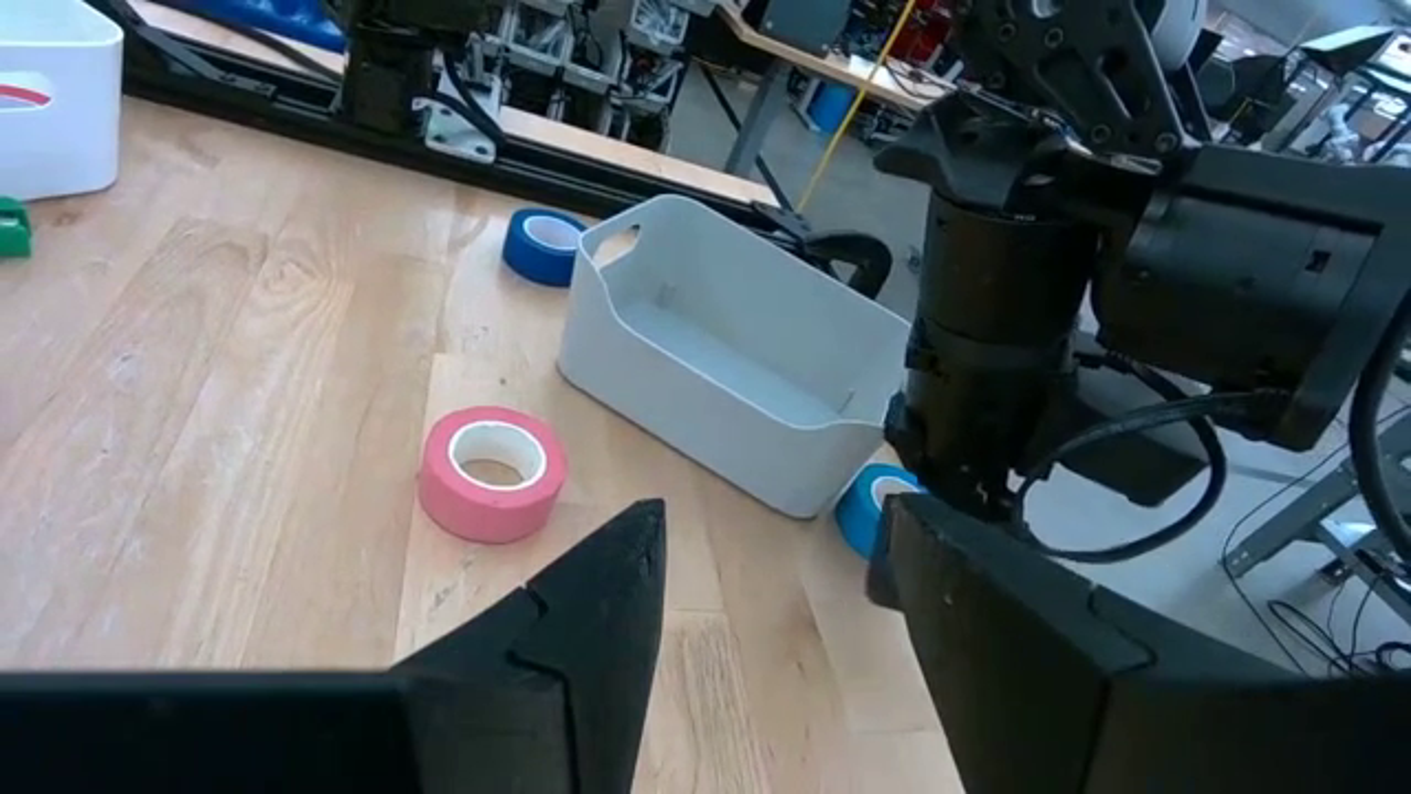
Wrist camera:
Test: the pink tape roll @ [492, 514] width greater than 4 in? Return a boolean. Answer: False
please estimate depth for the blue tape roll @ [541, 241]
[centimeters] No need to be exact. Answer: 47 cm
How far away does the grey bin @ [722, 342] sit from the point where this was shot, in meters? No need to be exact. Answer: 0.50 m
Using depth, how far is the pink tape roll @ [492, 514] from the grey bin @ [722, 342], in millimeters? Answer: 245 mm
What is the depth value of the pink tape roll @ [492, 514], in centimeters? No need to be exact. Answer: 30 cm
